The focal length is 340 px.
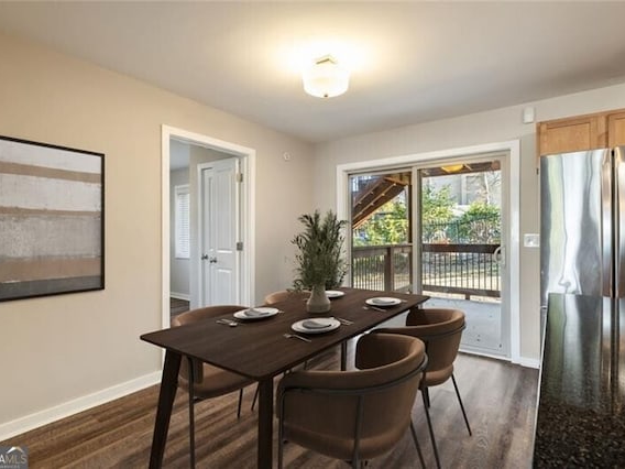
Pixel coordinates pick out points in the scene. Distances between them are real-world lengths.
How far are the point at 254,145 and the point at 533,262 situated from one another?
306 cm

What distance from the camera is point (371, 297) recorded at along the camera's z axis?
251 cm

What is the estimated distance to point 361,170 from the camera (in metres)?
4.34

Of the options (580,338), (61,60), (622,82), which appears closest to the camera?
(580,338)

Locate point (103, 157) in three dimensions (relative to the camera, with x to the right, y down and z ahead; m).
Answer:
(-1.57, -0.58, 2.57)

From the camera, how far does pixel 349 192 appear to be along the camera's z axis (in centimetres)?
452

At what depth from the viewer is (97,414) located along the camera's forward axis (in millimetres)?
2394

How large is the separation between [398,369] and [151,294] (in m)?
2.34

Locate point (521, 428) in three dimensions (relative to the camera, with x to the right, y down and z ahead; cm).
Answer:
(132, 123, 217)

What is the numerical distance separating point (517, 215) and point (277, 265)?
2.60 metres

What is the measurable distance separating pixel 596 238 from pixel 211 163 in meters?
3.85

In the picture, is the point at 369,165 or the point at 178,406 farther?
the point at 369,165

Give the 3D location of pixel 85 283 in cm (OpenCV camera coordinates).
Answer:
(-164, 35, 246)

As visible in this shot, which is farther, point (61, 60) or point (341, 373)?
point (61, 60)

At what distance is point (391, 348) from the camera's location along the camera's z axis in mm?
1656

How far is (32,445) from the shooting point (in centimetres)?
203

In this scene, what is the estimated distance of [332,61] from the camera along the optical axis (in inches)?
90.0

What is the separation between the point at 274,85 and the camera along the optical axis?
9.26 ft

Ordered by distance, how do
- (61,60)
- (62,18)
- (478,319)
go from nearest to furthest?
(62,18) → (61,60) → (478,319)

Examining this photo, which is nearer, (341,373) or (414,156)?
(341,373)

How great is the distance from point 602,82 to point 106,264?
13.7 ft

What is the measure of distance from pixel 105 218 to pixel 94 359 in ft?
3.43

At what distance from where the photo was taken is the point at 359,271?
4.54 metres
